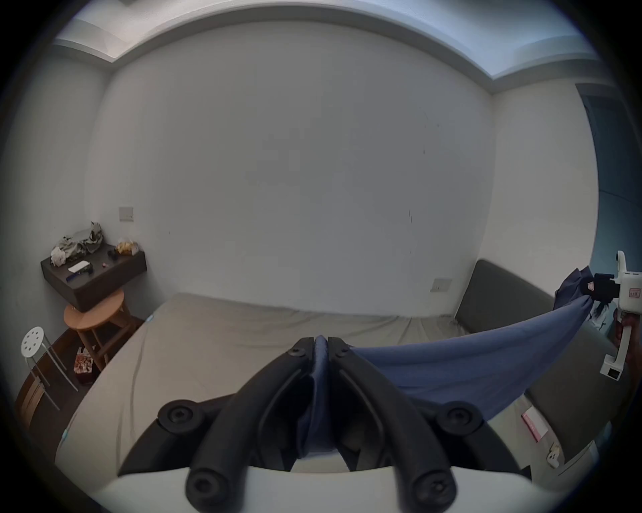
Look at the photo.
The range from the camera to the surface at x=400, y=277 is 1068 millimeters.
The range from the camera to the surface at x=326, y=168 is 859 millimeters.
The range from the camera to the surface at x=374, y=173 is 877 millimeters.
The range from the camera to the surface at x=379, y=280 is 1063 millimeters.
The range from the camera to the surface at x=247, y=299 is 1049 millimeters.
